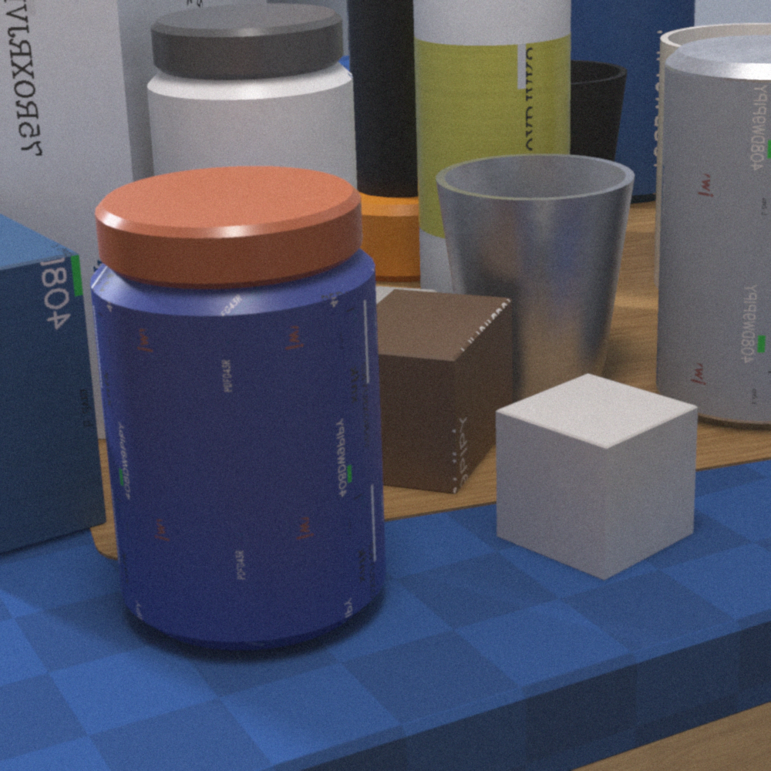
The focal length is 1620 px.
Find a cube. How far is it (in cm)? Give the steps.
Position in the image: (596, 473)
Edges: (496, 473), (694, 480)
Apparent size = sqrt((694 - 496)**2 + (480 - 473)**2) = 198 px
True size ~ 5.7 cm
Distance from the camera = focal length * true size / apparent size = 1620 * 5.7 / 198 = 46.6 cm
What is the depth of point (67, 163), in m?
0.519
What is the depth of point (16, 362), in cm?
45.9
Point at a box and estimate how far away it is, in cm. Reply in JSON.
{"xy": [441, 385], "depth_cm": 49.0}
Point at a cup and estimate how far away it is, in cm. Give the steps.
Position in the image: (540, 254)
Edges: (452, 287), (621, 261)
Apparent size = sqrt((621 - 452)**2 + (287 - 261)**2) = 171 px
True size ~ 5.9 cm
Distance from the camera = focal length * true size / apparent size = 1620 * 5.9 / 171 = 55.9 cm
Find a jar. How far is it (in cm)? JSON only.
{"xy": [240, 403], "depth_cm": 38.6}
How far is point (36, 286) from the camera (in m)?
0.456
